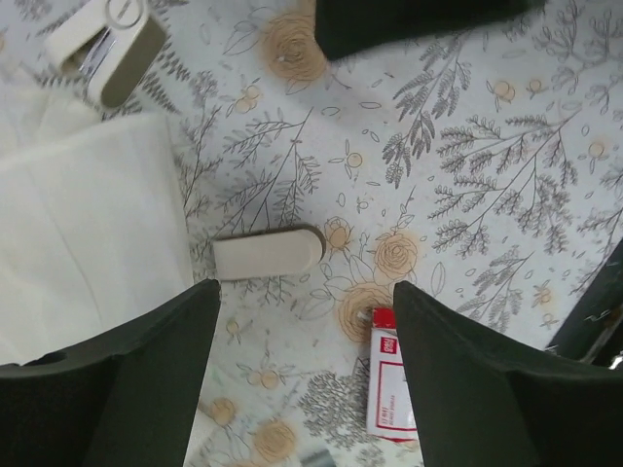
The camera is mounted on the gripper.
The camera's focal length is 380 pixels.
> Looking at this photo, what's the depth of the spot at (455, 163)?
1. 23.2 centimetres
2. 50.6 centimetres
1. 23.2 centimetres
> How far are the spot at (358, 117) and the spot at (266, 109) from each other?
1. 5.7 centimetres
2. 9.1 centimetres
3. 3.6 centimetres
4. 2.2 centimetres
1. 5.7 centimetres
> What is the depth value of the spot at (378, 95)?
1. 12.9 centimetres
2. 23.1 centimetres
2. 23.1 centimetres
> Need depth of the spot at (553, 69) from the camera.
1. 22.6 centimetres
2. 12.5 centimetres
1. 22.6 centimetres
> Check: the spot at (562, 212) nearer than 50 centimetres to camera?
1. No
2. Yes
2. Yes
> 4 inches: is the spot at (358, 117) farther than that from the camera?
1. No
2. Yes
2. Yes
